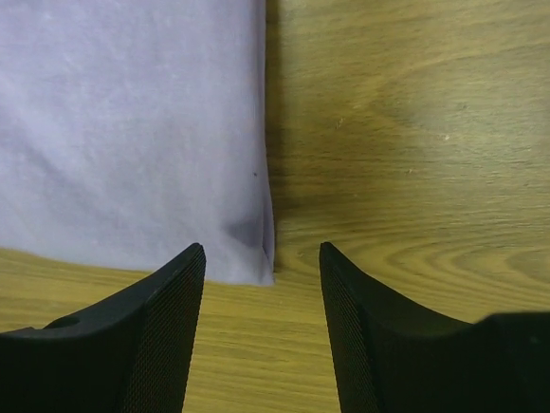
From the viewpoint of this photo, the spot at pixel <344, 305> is 97 millimetres away.
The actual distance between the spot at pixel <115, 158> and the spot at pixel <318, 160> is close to 86 millimetres.
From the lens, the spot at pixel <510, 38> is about 114 millimetres away.
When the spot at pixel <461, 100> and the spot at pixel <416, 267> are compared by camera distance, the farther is the spot at pixel <416, 267>.
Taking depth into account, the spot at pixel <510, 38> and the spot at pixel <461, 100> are 22 millimetres apart.
